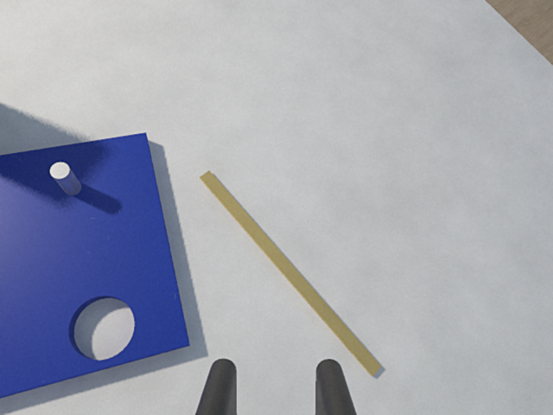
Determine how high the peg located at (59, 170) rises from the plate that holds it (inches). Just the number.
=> 1.1
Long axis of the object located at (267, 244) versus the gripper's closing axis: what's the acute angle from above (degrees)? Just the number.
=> 48
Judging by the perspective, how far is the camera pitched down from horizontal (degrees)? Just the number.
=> 68
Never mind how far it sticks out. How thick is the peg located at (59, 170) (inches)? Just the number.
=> 0.4
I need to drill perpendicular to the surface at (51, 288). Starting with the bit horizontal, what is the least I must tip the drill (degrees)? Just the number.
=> 90
